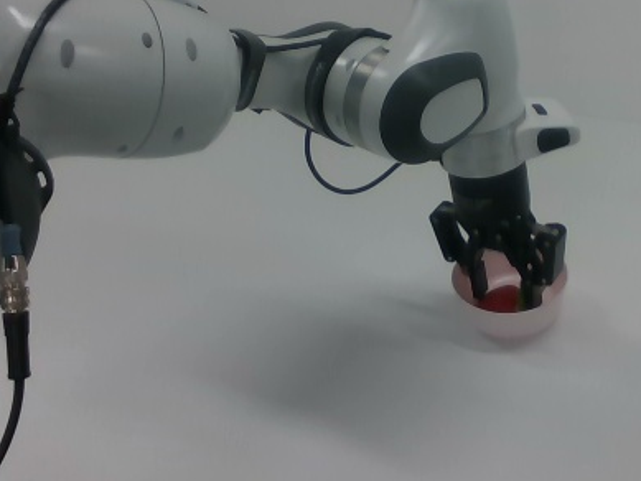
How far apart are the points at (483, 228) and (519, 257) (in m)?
0.04
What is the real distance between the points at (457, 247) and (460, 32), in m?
0.29
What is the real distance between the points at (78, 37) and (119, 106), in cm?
4.8
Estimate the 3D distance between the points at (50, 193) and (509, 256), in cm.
50.1
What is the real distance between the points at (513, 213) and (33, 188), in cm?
48.8
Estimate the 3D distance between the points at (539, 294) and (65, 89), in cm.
55.7
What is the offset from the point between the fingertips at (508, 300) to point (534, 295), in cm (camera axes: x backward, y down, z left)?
3.6, -1.1, -2.2
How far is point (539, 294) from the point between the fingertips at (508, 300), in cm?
4.6
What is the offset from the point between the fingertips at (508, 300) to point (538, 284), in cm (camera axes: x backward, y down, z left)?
4.7, -2.4, -2.4
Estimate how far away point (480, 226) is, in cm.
97.1
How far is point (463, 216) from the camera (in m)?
0.94
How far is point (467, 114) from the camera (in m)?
0.82
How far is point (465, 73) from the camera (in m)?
0.81
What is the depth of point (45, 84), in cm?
57.5
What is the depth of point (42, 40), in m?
0.57
